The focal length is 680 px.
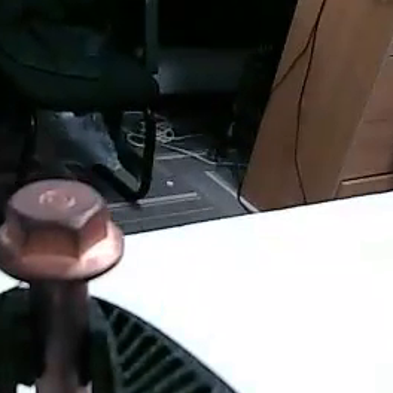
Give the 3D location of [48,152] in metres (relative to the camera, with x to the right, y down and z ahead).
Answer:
(-0.350, -0.105, 1.580)

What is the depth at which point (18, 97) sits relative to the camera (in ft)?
4.231

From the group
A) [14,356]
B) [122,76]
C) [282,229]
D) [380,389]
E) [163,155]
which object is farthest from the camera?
[163,155]

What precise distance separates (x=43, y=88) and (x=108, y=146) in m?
0.421

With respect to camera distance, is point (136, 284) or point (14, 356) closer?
point (14, 356)

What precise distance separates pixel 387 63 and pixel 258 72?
56.6cm

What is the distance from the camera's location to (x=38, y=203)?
0.349ft

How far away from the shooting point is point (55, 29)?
1.512 meters

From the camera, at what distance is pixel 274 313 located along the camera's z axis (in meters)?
0.471

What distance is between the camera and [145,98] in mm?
1409

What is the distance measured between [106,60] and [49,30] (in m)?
0.165

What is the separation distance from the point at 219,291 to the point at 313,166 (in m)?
1.114

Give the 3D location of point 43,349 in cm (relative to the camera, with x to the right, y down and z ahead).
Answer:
(-2.7, 2.7, 11.6)

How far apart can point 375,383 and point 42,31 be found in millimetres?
1225

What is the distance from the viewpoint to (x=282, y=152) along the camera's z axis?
1.617 m

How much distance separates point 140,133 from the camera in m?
1.804

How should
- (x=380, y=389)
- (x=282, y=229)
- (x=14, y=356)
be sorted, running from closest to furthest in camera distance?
(x=14, y=356) < (x=380, y=389) < (x=282, y=229)

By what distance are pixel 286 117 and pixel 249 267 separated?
1.128 m

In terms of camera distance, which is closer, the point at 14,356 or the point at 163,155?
the point at 14,356

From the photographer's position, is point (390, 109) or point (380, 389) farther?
point (390, 109)

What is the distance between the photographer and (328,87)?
4.939ft

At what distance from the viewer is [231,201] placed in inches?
64.75

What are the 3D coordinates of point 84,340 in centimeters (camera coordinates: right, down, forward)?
(-2.0, 2.5, 11.7)
